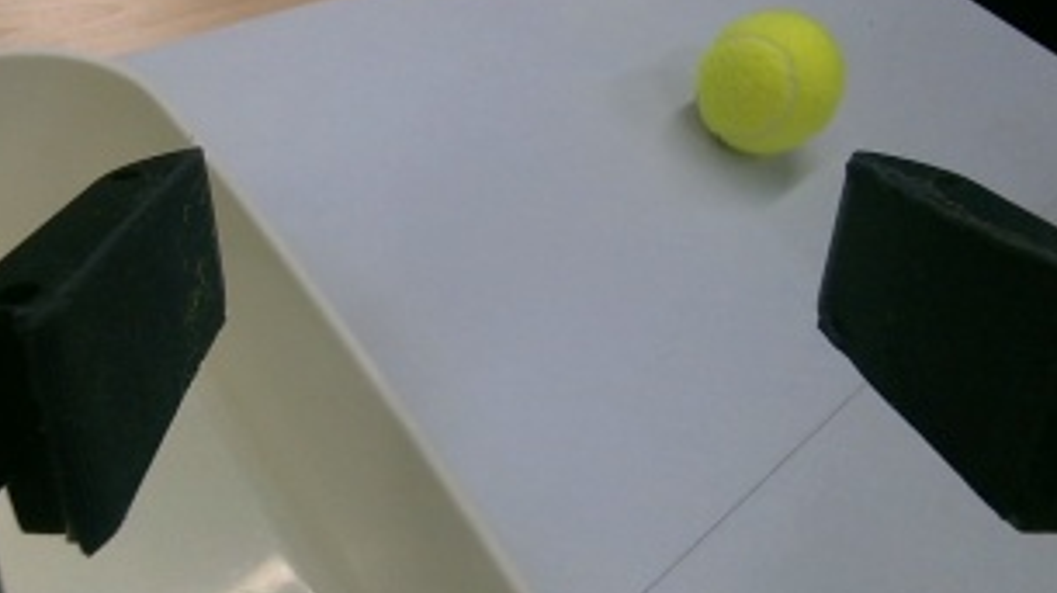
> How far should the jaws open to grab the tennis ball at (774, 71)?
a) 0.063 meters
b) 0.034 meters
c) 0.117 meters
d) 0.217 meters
a) 0.063 meters
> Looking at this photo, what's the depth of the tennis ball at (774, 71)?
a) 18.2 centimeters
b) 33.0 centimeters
b) 33.0 centimeters
